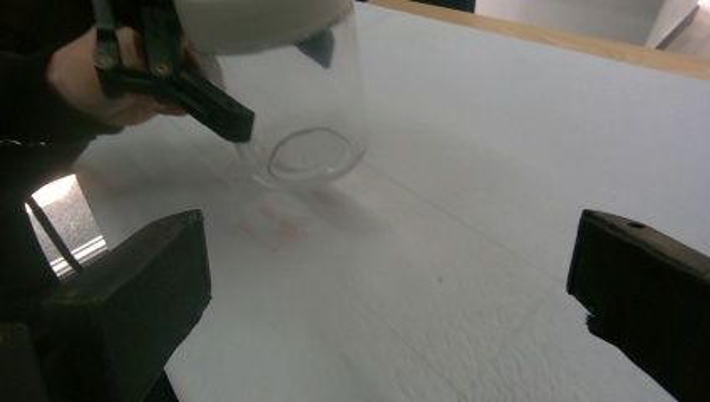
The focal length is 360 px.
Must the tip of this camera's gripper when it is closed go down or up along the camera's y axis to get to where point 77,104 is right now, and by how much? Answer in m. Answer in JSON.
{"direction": "up", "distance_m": 0.075}

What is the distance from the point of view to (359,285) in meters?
0.236

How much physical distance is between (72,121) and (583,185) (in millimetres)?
377

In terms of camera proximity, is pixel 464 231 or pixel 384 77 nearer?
pixel 464 231

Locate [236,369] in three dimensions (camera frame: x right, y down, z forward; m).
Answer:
(-0.067, 0.096, 0.208)

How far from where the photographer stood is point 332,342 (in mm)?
212

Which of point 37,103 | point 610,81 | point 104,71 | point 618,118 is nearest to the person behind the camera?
point 104,71

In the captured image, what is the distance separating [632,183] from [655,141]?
6.2 centimetres

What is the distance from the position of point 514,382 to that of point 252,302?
0.160 metres

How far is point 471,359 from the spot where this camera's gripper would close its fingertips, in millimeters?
125

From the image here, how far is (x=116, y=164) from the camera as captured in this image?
365mm

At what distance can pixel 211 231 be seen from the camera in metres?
0.287

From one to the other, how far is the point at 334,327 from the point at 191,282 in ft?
0.504

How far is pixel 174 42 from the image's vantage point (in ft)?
0.675

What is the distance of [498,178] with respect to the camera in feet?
0.951

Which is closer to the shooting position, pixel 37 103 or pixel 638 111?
pixel 37 103

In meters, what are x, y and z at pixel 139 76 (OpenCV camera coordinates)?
(-0.117, -0.069, 0.198)

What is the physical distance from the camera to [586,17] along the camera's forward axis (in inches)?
55.92

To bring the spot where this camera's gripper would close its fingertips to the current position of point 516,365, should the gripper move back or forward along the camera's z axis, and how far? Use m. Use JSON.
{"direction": "forward", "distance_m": 0.077}

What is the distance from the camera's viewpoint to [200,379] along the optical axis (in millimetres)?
207

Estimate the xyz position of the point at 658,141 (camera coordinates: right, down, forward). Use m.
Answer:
(0.251, -0.050, 0.296)

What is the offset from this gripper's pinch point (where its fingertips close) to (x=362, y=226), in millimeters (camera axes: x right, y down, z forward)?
(-2, 10, 159)

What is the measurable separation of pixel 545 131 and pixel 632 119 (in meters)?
0.076

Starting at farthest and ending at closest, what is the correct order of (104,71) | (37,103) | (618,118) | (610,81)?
(610,81), (618,118), (37,103), (104,71)

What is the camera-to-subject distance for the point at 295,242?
269mm

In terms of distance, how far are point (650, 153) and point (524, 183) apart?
0.107m

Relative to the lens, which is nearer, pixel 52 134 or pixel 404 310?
pixel 404 310
